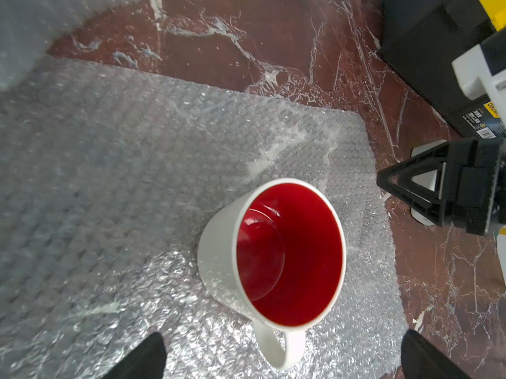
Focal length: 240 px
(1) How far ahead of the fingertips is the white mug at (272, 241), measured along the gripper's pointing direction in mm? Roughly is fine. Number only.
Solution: 122
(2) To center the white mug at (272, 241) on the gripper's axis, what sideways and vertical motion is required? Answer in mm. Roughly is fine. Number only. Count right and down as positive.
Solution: -8, 40
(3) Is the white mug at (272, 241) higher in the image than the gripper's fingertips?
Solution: yes
